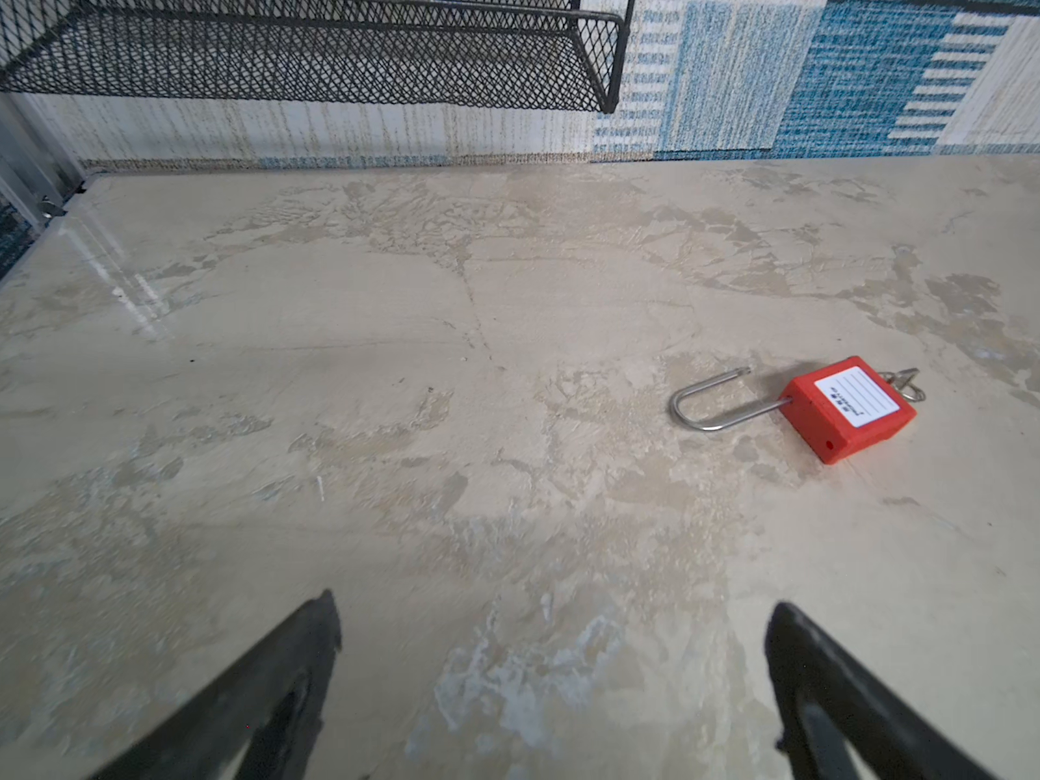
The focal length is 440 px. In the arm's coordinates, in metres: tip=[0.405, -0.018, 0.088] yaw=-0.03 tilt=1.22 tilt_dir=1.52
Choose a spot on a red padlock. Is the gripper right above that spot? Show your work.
Red padlock: pixel (847, 408)
Going straight down, the gripper lands at: (536, 696)
Error right in the picture ≈ 0.145 m
Error up in the picture ≈ 0.103 m
Picture right, in the arm's axes = (cos(yaw), sin(yaw)) = (cos(-0.03), sin(-0.03)) = (1.000, -0.030)
Picture up, in the arm's axes = (-sin(yaw), cos(yaw)) = (0.030, 1.000)
Move = error right × picture right + error up × picture up = 0.145 × (1.000, -0.030) + 0.103 × (0.030, 1.000) = (0.148, 0.099) m
New position = tip + move = (0.405, -0.018) + (0.148, 0.099) = (0.553, 0.081) m
Length of the move = √(0.148² + 0.099²) = 0.178 m
Lined up (within 0.02 m)? 0.178 ≥ 0.02, so no
